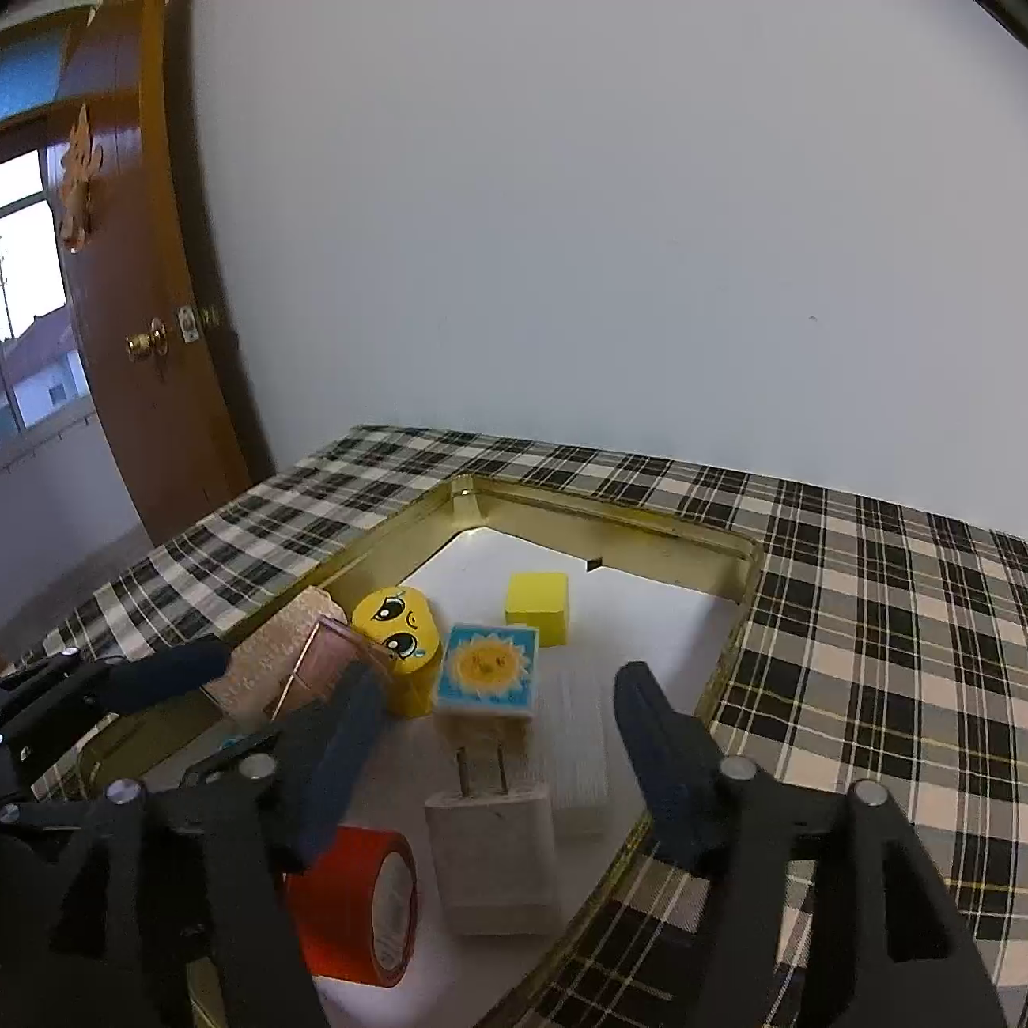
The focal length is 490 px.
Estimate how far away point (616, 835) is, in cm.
15.4
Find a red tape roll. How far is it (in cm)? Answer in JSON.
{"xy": [354, 905], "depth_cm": 9.8}
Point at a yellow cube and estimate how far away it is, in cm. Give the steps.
Position in the image: (534, 594)
Edge pixels: (505, 609), (568, 609)
Size in the image = 568 − 505 = 63 px
True size ≈ 3.0 cm
Distance = focal length × true size ÷ size in the image = 490 × 3.0 ÷ 63 = 23.3 cm
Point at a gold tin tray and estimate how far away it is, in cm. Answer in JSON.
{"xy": [648, 544], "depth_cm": 25.6}
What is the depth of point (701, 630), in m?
0.233
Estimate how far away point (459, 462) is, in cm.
46.0
